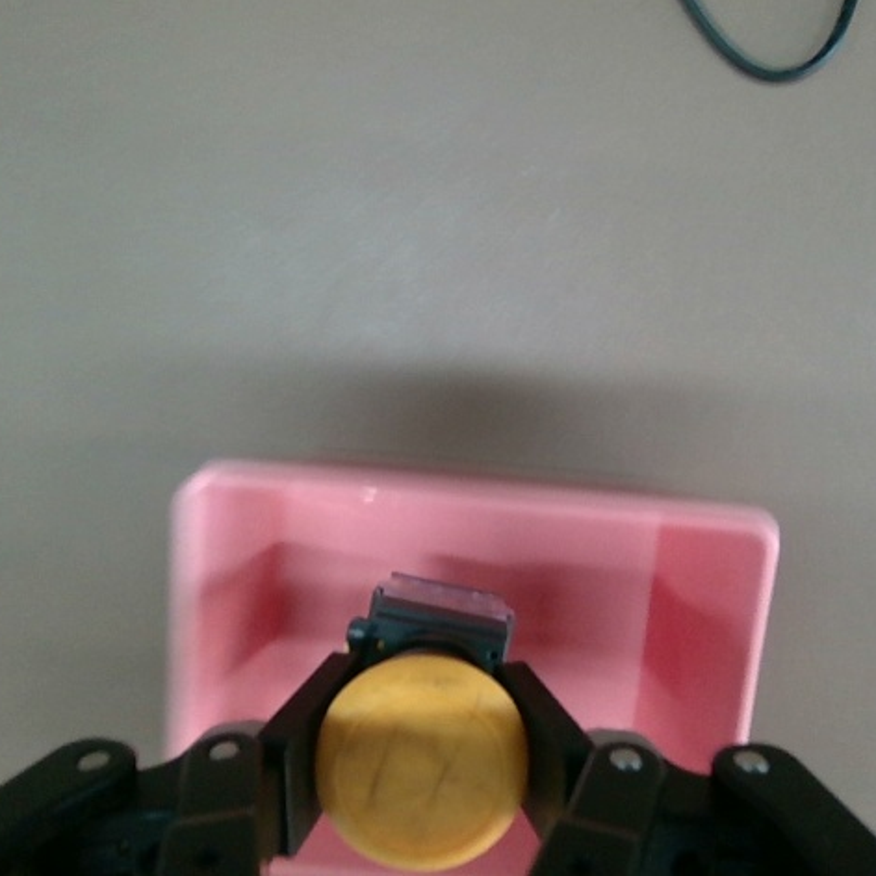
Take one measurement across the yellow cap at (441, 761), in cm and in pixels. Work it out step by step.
Real size ≈ 3.6 cm
Edges: (316, 761), (526, 761)
Size in pixels = 526 - 316 = 210 px
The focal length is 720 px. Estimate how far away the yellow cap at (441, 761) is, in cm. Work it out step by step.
Distance = focal length * real size / size in pixels = 720 * 3.6 / 210 = 12.3 cm
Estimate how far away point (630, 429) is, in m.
0.25
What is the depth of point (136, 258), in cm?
23.3
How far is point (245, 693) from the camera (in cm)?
22.1
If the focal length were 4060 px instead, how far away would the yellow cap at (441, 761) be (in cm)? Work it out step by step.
Distance = focal length * real size / size in pixels = 4060 * 3.6 / 210 = 69.6 cm
